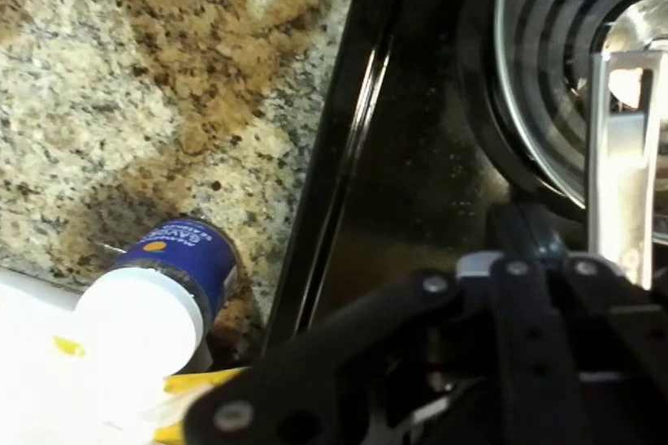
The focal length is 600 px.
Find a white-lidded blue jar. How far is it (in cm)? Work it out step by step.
Location: (151, 302)
Edge pixels: (100, 362), (226, 236)
Span in pixels = √((226 − 100)² + (362 − 236)²) = 178 px
Real span ≈ 10.0 cm
Depth = focal length × real span / span in pixels = 600 × 10.0 / 178 = 33.7 cm
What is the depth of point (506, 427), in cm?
7.5
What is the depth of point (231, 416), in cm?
8.5
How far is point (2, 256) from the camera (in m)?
0.405
